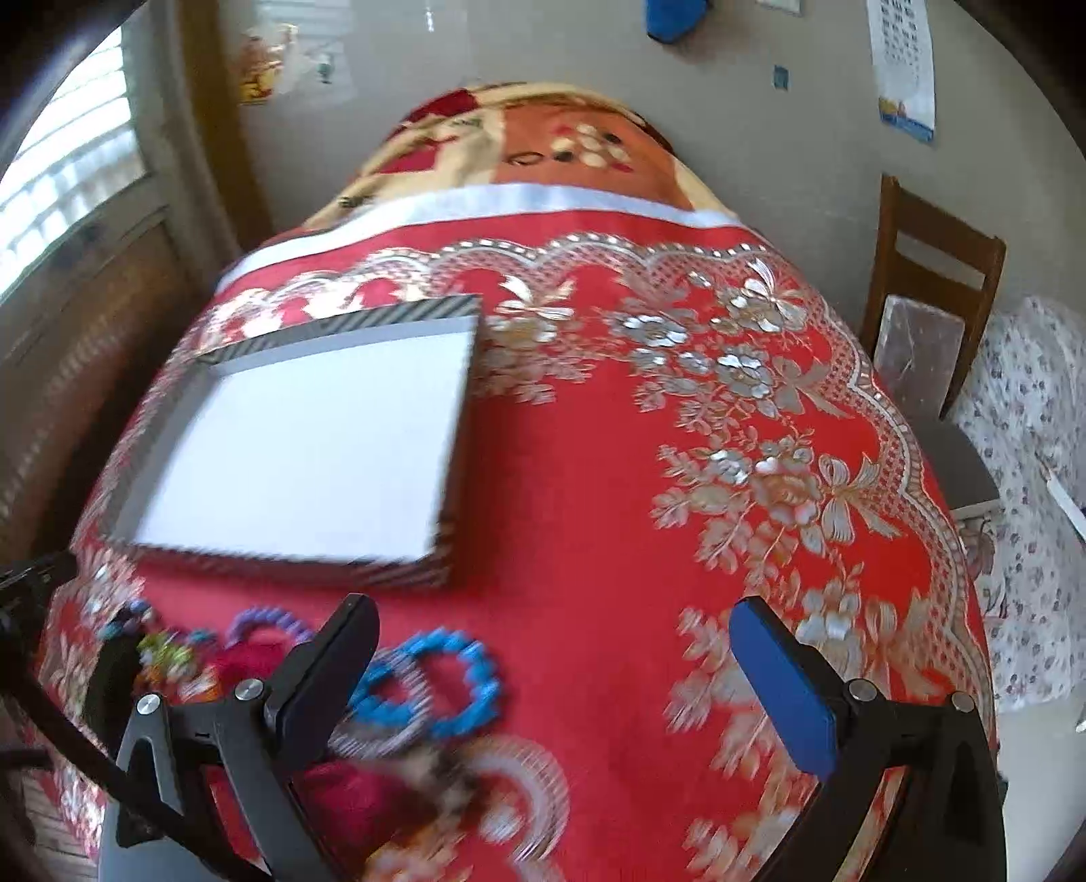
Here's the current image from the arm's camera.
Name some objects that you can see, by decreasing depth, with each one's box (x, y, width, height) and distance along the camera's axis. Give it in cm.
white shallow box: [101, 296, 379, 290], 26.3 cm
patterned blanket: [41, 92, 953, 790], 25.7 cm
purple beaded bracelet: [225, 607, 89, 41], 18.5 cm
blue beaded bracelet: [350, 628, 152, 112], 16.5 cm
silver bracelet: [329, 650, 104, 110], 14.2 cm

